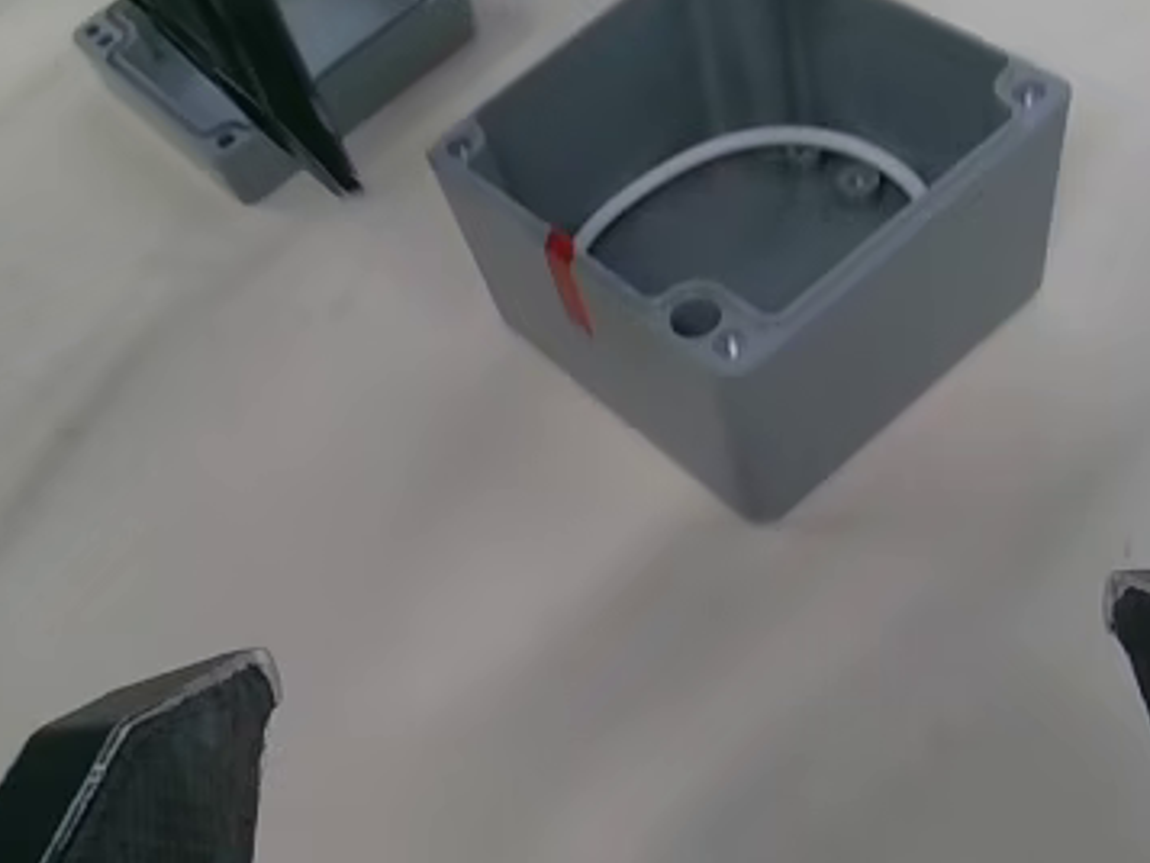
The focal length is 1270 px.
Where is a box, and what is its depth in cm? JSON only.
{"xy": [765, 246], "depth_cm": 23.1}
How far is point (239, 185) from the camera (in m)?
0.273
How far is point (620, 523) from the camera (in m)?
0.215
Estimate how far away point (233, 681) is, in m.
0.099
